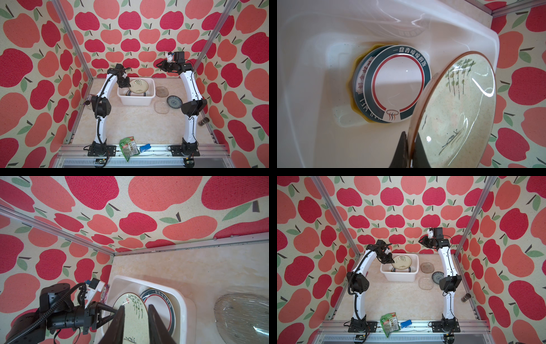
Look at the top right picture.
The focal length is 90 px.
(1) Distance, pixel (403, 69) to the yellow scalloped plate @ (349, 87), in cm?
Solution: approximately 11.9 centimetres
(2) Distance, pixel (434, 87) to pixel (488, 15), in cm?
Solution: approximately 66.4 centimetres
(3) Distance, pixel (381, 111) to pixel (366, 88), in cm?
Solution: approximately 6.2 centimetres
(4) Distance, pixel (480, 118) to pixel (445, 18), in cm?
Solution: approximately 16.1 centimetres
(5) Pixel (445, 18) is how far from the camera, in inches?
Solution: approximately 4.0 inches
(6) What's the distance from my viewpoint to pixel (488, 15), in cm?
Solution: approximately 49.3 centimetres
